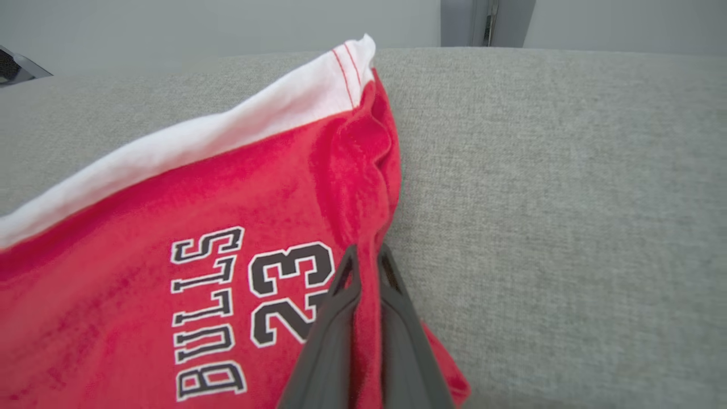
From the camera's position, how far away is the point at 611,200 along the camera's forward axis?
96 millimetres

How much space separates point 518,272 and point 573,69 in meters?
0.107

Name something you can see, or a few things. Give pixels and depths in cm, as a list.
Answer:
- garment [171, 227]: 11.6 cm

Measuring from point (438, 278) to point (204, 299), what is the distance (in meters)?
0.085

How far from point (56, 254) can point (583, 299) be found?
0.686 feet

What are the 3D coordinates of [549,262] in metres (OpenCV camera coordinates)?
(0.061, 0.012, 0.091)

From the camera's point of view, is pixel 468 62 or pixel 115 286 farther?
pixel 468 62

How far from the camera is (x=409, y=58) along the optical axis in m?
0.152

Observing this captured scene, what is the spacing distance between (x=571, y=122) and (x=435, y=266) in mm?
84

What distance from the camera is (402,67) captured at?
148 mm

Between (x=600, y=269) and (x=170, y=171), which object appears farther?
(x=170, y=171)

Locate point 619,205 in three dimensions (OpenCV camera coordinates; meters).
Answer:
(0.089, -0.007, 0.094)

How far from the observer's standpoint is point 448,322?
90 mm

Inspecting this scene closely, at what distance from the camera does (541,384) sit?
7.9cm

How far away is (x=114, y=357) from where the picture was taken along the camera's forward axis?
0.097 meters

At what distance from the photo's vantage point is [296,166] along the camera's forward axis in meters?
0.117

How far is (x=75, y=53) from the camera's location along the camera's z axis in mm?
561

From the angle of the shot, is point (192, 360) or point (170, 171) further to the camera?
point (170, 171)
